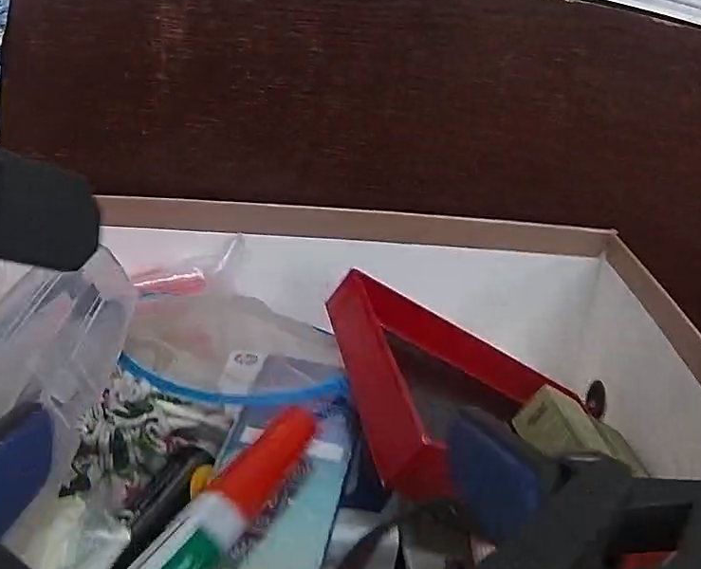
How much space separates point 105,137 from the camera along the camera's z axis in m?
0.31

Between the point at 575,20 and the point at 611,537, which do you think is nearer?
the point at 611,537

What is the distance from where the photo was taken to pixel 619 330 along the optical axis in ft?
1.01

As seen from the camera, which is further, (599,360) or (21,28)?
(599,360)

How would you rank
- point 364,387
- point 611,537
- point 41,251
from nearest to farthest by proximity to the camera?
point 611,537, point 41,251, point 364,387

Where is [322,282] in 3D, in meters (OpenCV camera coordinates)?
(-0.013, -0.001, 0.319)

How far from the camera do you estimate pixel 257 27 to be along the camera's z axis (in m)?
0.29

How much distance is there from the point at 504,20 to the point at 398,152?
78 millimetres

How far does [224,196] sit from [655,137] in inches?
8.32

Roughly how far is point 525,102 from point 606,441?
15.3cm

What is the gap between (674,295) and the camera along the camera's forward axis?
0.35m

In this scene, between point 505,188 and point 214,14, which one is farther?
point 505,188

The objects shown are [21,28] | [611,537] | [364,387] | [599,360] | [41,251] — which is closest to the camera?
[611,537]

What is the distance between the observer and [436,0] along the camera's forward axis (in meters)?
0.29

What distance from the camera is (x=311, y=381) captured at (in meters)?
0.23

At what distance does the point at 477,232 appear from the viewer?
1.061 feet

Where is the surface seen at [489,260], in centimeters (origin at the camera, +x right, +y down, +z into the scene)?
(6.5, -1.1, 32.6)

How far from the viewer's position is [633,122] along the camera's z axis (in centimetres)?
31.6

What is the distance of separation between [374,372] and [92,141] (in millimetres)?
181

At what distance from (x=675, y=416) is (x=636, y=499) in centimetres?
18.7

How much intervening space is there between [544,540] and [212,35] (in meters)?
0.27

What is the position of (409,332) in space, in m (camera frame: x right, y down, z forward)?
(0.023, 0.018, 0.270)

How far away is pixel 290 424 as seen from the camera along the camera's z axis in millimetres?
206
